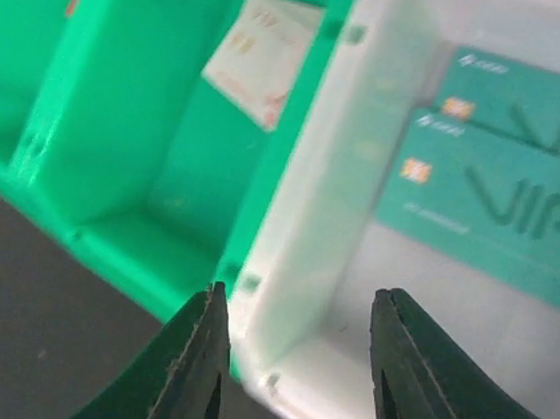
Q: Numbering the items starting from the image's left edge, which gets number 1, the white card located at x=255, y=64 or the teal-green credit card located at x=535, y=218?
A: the white card
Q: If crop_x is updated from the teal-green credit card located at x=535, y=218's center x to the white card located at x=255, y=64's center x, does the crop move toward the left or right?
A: left
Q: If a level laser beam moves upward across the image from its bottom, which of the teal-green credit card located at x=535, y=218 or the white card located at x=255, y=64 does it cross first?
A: the teal-green credit card
